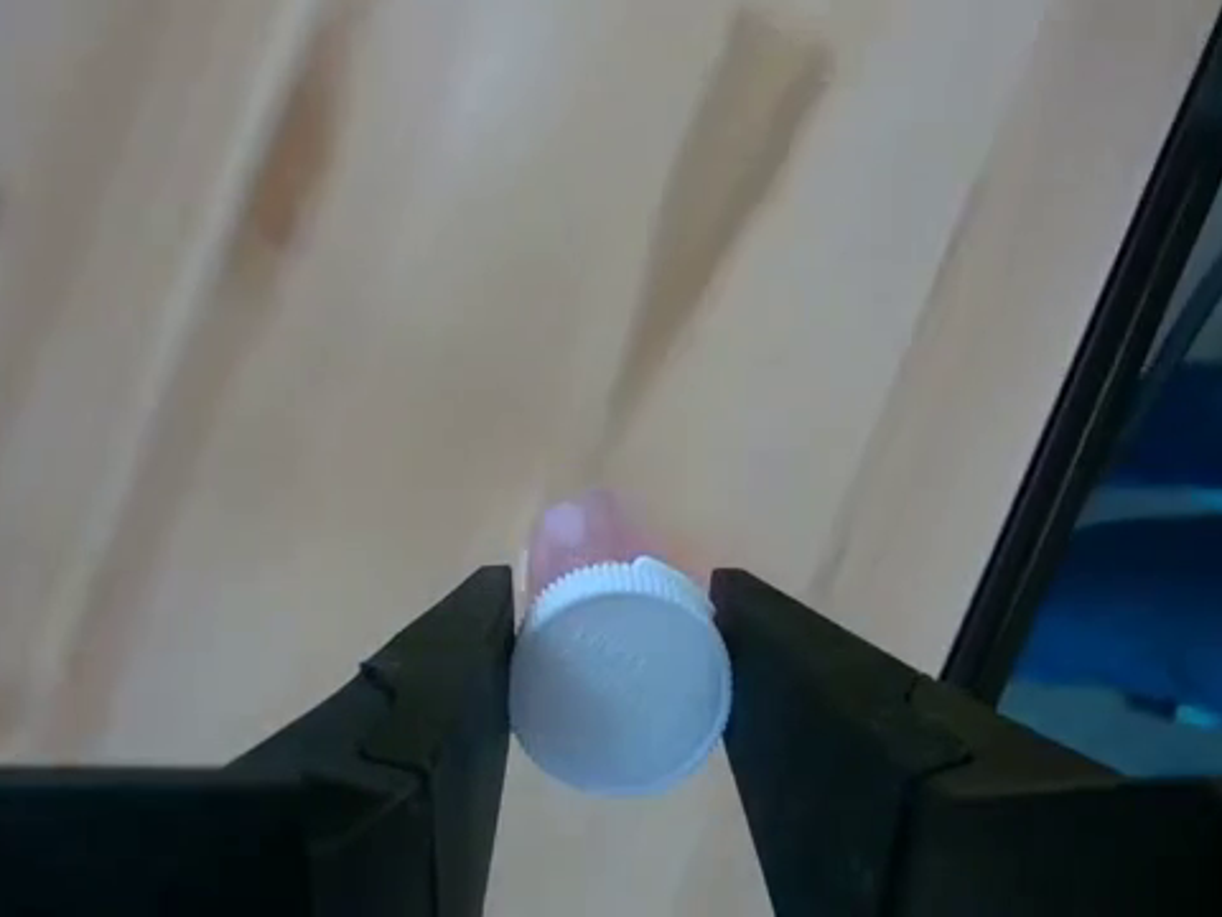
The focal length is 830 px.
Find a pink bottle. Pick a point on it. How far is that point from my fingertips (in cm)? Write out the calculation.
Where the fingertips would meet: pixel (626, 609), depth: about 11.0 cm
Pink bottle: pixel (612, 668), depth: about 8.9 cm
Forward = object depth - fingertip depth = 8.9 - 11.0 = -2.1 cm
Right of the fingertips: about -0.3 cm
Down from the fingertips: about 0.3 cm
Total distance = sqrt(forward^2 + right^2 + down^2) = sqrt((-2.1)^2 + (-0.3)^2 + 0.3^2) = 2.1 cm
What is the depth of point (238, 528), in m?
0.210
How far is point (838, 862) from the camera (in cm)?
7.3
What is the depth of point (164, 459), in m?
0.204
